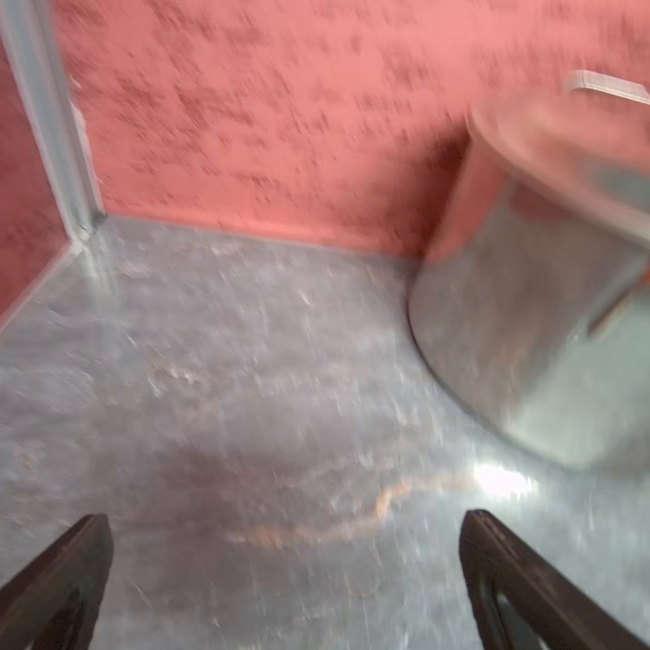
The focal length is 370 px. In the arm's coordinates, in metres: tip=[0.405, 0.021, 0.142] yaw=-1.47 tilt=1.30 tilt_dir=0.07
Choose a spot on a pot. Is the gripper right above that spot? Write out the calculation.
Pot: at (586, 337)
Spot straight below the gripper: (258, 635)
Offset right in the picture ≈ 0.173 m
Offset up in the picture ≈ 0.111 m
Picture right, in the arm's axes = (cos(yaw), sin(yaw)) = (cos(-1.47), sin(-1.47)) = (0.101, -0.995)
Picture up, in the arm's axes = (-sin(yaw), cos(yaw)) = (0.995, 0.101)
Move = offset right × picture right + offset up × picture up = 0.173 × (0.101, -0.995) + 0.111 × (0.995, 0.101) = (0.128, -0.161) m
Target = tip + move = (0.405, 0.021) + (0.128, -0.161) = (0.533, -0.140) m
Distance to move = √(0.128² + (-0.161)²) = 0.206 m
Lined up (within 0.02 m)? 0.206 ≥ 0.02, so no
